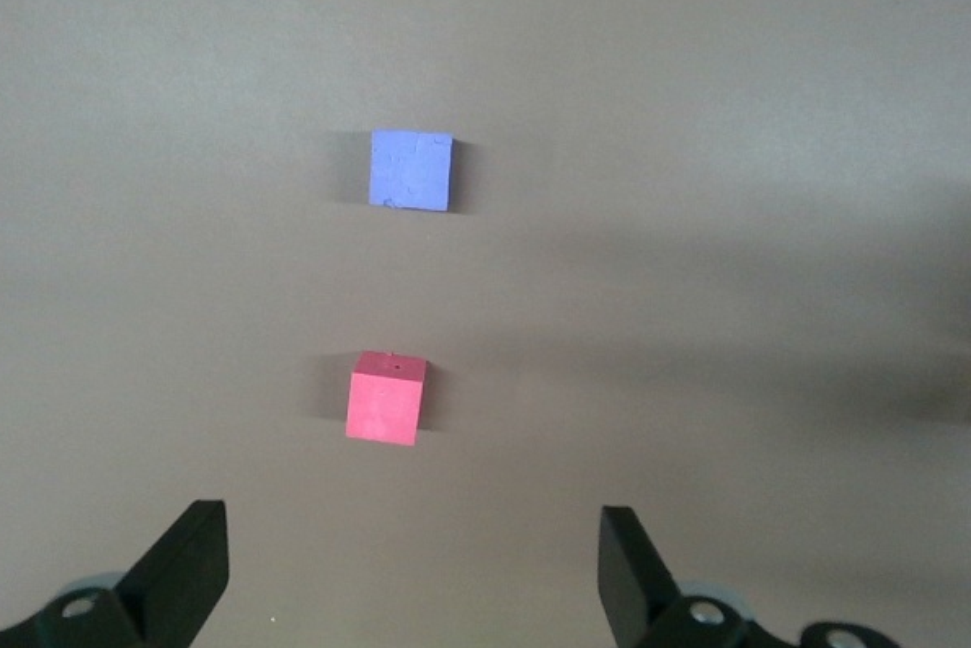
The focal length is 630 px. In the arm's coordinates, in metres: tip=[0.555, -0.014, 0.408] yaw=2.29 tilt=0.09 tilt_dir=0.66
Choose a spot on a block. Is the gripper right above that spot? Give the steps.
Block: pixel (410, 168)
Going straight down, the gripper lands at: (445, 287)
Offset right in the picture ≈ -0.024 m
Offset up in the picture ≈ 0.103 m
Picture right, in the arm's axes = (cos(yaw), sin(yaw)) = (cos(2.29), sin(2.29)) = (-0.659, 0.752)
Picture up, in the arm's axes = (-sin(yaw), cos(yaw)) = (-0.752, -0.659)
Move = offset right * picture right + offset up * picture up = -0.024 * (-0.659, 0.752) + 0.103 * (-0.752, -0.659) = (-0.062, -0.086) m
Goal = tip + move = (0.555, -0.014) + (-0.062, -0.086) = (0.493, -0.100) m
Length of the move = sqrt((-0.062)^2 + (-0.086)^2) = 0.106 m
Lined up (within 0.02 m)? 0.106 >= 0.02, so no
